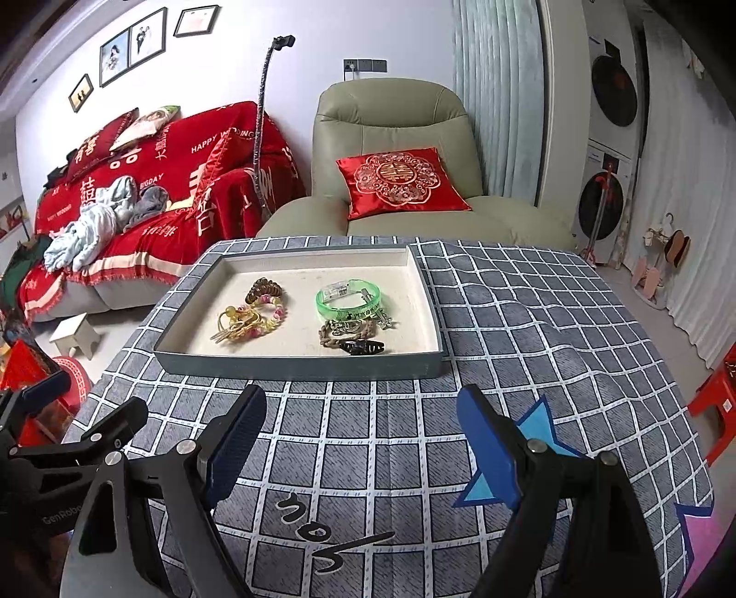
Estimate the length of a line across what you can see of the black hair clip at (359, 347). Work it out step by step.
Actual size ≈ 4.3 cm
Edge pixels: (340, 347), (384, 347)
Size in the image = 384 - 340 = 44 px
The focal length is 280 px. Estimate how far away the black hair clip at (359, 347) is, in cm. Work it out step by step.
Distance = focal length · actual size / size in the image = 280 · 4.3 / 44 = 27.4 cm
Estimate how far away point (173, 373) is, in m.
0.257
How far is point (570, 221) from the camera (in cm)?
105.3
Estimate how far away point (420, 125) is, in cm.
106.8
